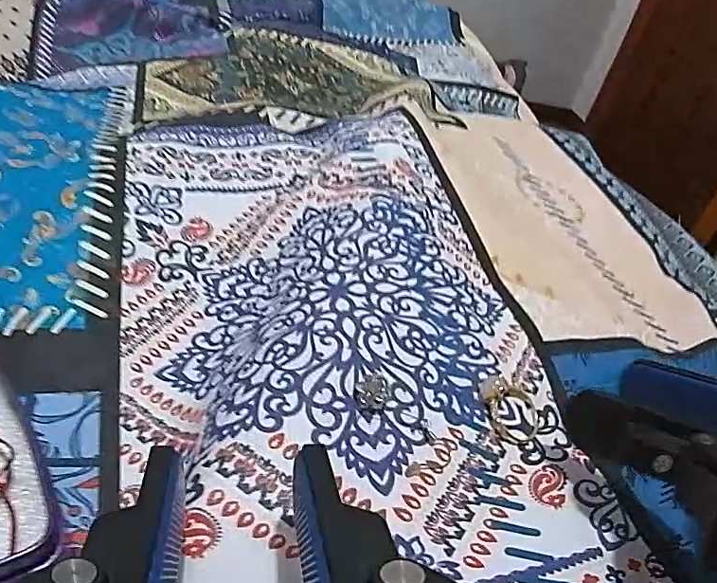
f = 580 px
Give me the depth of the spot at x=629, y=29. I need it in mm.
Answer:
That's 1884 mm.
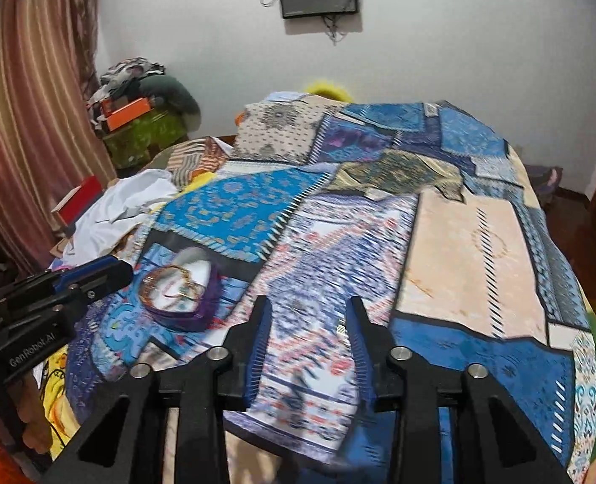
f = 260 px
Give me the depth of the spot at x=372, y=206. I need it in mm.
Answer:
That's 338 mm.
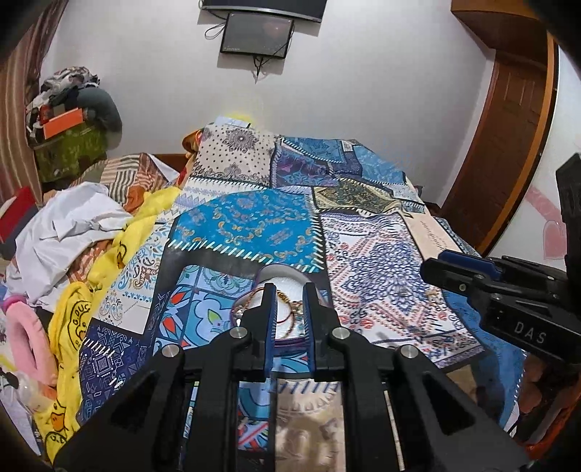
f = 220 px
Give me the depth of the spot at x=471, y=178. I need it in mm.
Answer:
That's 1537 mm.
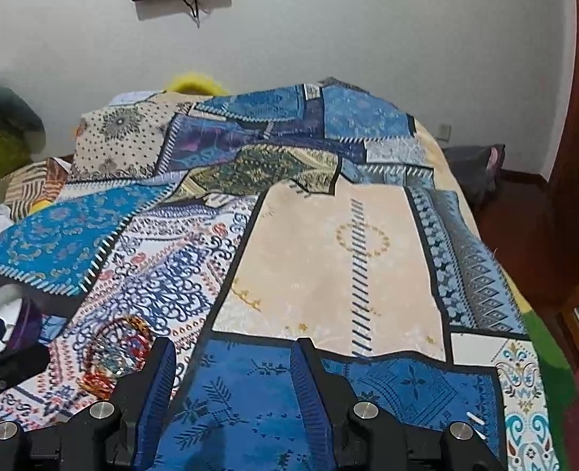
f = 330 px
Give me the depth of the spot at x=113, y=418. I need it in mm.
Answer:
That's 64 mm.
